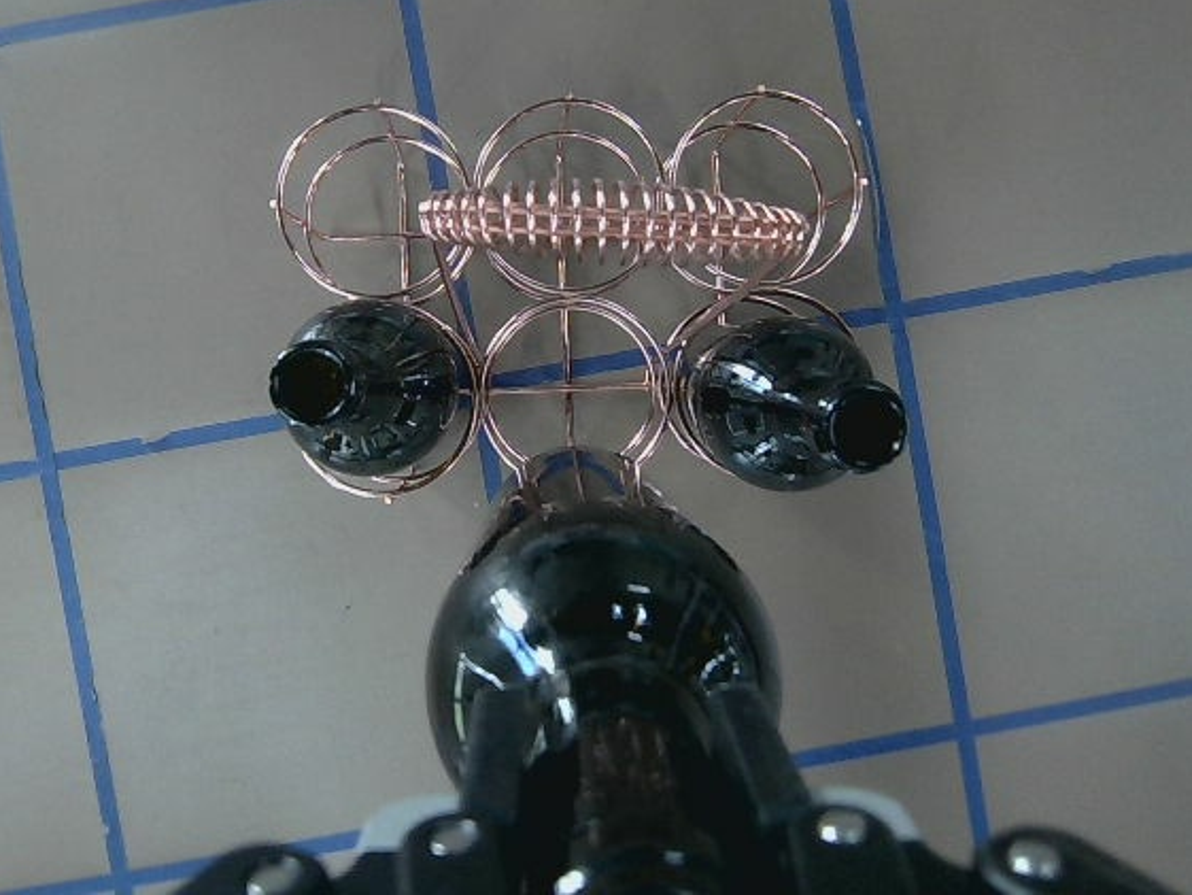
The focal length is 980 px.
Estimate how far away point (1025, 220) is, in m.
0.547
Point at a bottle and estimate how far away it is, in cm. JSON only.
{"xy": [358, 385], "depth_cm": 29.8}
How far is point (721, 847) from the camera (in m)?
0.115
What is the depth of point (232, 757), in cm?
55.0
